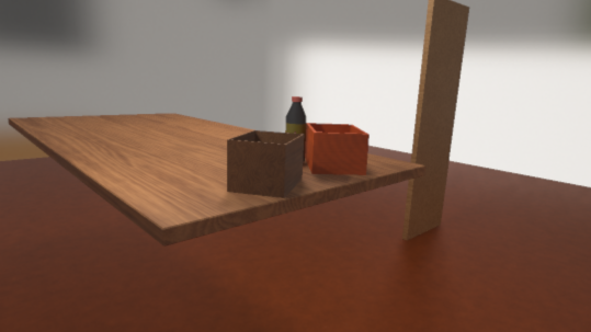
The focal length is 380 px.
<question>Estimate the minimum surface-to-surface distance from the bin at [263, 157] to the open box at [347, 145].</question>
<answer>59mm</answer>
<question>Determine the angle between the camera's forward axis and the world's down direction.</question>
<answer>77 degrees</answer>
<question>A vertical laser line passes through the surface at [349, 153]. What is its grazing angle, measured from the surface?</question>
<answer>0 degrees</answer>
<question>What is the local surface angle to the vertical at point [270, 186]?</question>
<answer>0 degrees</answer>
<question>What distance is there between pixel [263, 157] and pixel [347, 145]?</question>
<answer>271mm</answer>
